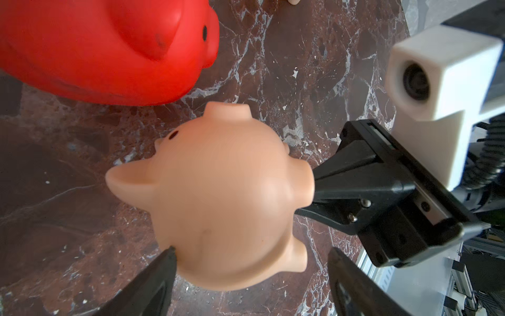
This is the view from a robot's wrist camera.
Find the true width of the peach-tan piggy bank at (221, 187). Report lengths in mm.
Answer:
Best guess: 77 millimetres.
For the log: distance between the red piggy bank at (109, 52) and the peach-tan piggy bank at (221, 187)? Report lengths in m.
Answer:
Close to 0.073 metres.
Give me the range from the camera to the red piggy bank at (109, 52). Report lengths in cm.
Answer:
That's 7.5 centimetres.
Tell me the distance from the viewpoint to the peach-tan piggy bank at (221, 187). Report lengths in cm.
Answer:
8.4 centimetres.
